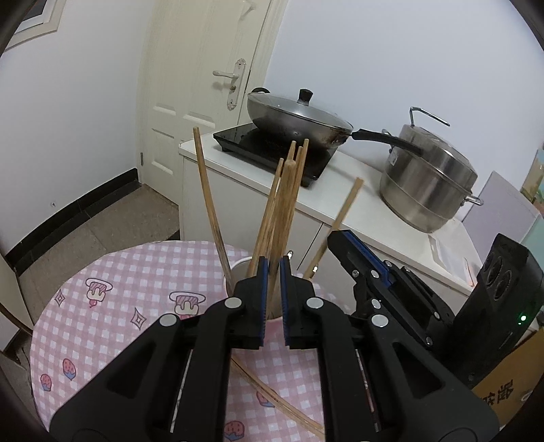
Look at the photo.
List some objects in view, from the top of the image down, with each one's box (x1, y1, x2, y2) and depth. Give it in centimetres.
1. white door: [141, 0, 271, 203]; 81.3 cm
2. stainless steel pot: [247, 88, 422, 155]; 45.6 cm
3. stainless steel pot: [379, 107, 483, 233]; 41.5 cm
4. black induction cooktop: [213, 123, 336, 187]; 49.6 cm
5. white cabinet: [180, 157, 322, 269]; 49.1 cm

